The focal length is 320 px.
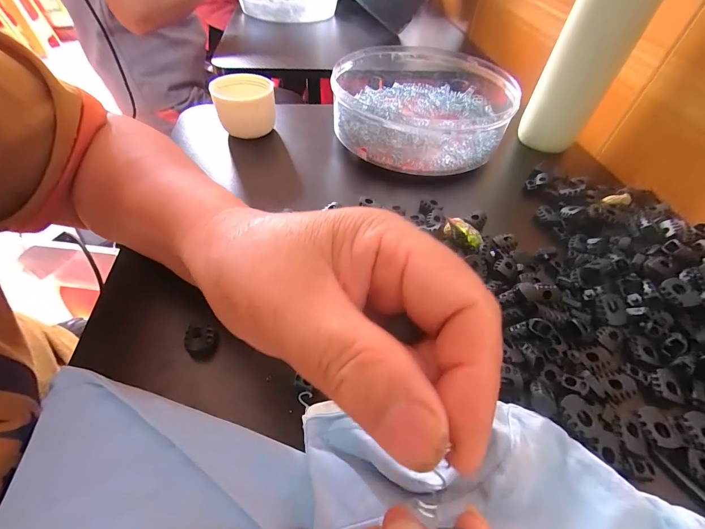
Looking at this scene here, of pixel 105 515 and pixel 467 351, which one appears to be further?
pixel 105 515

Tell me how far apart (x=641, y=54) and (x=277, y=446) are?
0.448m

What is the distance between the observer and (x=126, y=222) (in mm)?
195

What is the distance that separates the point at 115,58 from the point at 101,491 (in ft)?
2.772

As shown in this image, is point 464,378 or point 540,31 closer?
point 464,378

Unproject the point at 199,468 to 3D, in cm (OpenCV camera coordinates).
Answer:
(-7.6, 10.2, 16.1)

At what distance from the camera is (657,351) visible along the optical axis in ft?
0.680

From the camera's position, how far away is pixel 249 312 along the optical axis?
0.317 ft

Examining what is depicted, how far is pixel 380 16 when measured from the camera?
57.8 cm

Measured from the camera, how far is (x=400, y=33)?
594 mm

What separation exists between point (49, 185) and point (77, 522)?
0.190 m

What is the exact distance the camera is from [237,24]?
2.510 ft

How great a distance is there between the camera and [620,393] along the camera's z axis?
0.630 feet

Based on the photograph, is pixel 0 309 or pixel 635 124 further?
pixel 635 124

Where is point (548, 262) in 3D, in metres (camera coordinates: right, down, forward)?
(0.161, -0.001, 0.264)

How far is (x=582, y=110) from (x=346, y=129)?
0.299 metres

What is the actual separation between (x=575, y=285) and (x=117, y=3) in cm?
81.8

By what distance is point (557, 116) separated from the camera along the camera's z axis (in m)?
0.400

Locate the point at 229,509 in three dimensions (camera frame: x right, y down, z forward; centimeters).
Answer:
(-5.8, 11.5, 15.1)

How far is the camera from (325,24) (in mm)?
688

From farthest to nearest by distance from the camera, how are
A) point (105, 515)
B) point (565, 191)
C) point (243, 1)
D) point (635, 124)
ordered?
point (243, 1)
point (635, 124)
point (565, 191)
point (105, 515)

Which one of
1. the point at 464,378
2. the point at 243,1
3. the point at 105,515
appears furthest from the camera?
the point at 243,1
